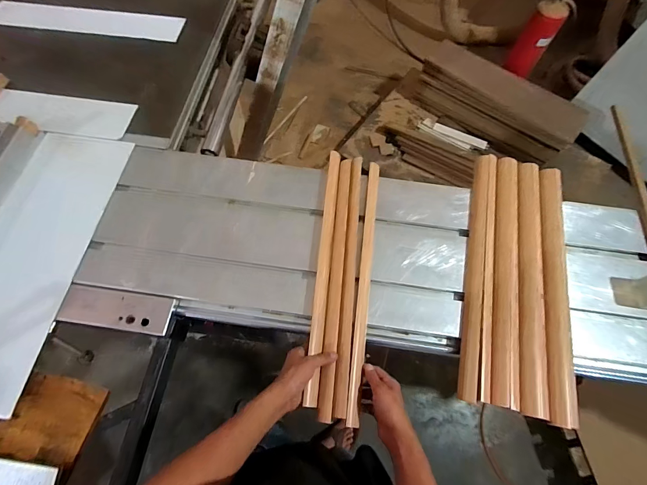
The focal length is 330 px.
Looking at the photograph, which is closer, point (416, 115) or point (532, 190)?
point (532, 190)

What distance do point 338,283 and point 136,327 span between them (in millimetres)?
406

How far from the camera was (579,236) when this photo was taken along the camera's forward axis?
771 mm

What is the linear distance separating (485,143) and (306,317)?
1527 millimetres

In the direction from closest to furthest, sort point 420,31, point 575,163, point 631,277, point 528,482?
point 631,277 < point 528,482 < point 575,163 < point 420,31

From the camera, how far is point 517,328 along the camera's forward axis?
643mm

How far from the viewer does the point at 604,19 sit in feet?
6.135

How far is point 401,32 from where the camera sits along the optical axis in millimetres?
2075

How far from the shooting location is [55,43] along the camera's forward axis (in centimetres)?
96.5

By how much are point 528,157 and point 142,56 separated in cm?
170.8

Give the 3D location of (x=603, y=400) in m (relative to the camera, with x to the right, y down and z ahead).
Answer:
(1.166, 0.660, 1.373)

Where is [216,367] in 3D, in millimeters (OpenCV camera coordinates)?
(-453, 527, 1392)

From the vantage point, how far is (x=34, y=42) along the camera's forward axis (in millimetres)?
961

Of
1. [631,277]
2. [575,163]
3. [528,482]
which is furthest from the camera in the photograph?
[575,163]

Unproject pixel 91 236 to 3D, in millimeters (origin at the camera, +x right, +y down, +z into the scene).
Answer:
(-505, -13, 718)

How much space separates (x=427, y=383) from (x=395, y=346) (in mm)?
892

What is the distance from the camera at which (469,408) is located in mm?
1367

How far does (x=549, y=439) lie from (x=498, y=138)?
137.6 centimetres

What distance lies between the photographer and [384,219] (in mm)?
750

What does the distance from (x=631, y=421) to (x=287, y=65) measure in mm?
1815

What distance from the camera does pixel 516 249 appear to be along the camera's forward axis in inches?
27.98

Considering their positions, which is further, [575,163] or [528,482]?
[575,163]

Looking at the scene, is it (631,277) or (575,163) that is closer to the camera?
(631,277)
